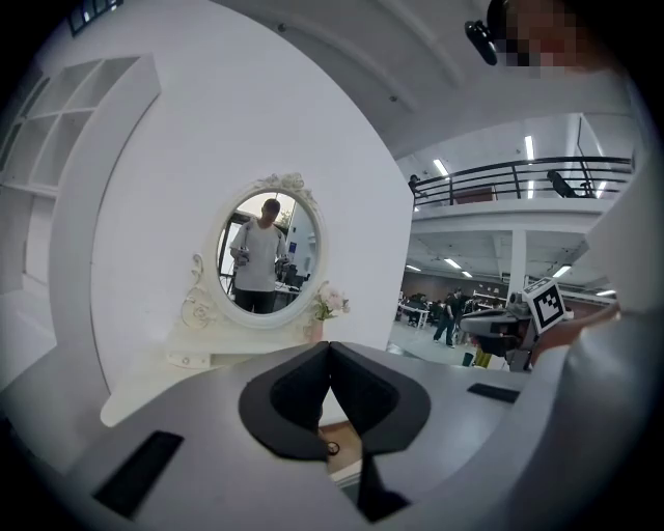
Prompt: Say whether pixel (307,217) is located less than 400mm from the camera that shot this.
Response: No.

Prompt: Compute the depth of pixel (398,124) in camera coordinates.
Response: Depth: 3095mm.

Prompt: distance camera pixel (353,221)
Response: About 871mm from the camera.

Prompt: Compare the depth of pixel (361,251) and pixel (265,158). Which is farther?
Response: Pixel (361,251) is deeper.

